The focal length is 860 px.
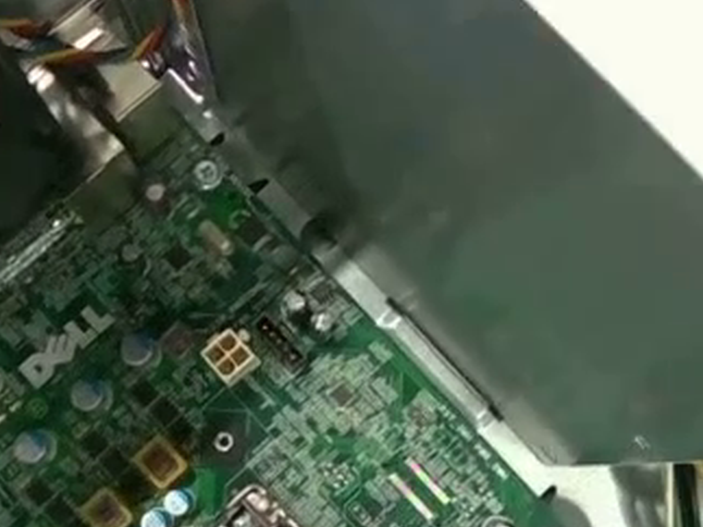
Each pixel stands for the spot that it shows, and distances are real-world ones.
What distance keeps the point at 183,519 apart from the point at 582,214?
14.0 cm

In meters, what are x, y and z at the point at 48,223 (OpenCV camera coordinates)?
(-0.080, -0.010, 0.228)

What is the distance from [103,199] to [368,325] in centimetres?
7.4

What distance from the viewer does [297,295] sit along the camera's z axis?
21.5 centimetres

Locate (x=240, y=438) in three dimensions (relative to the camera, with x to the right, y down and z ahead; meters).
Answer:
(-0.029, 0.045, 0.217)

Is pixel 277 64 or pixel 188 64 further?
pixel 188 64

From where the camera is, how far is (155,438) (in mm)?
208

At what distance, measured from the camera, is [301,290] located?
0.227m

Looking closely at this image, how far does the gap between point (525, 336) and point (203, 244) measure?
0.097 metres

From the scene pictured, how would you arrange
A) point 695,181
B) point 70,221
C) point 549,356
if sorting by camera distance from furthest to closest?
point 70,221, point 549,356, point 695,181

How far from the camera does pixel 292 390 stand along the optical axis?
0.724 ft

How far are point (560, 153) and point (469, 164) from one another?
0.026 meters

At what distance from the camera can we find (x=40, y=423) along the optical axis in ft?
0.708

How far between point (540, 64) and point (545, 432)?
0.126 m

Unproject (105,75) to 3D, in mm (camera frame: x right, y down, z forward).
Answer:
(-58, -44, 206)

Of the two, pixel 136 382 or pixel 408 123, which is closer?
pixel 408 123

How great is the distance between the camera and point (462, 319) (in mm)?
194

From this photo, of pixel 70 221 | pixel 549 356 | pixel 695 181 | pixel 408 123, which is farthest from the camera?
pixel 70 221

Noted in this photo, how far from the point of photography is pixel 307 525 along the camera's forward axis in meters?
0.213

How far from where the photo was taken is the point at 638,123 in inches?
3.51

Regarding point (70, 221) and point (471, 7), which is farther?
point (70, 221)

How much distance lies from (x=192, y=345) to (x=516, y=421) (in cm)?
8.6

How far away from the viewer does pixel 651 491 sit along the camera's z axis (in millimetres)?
227
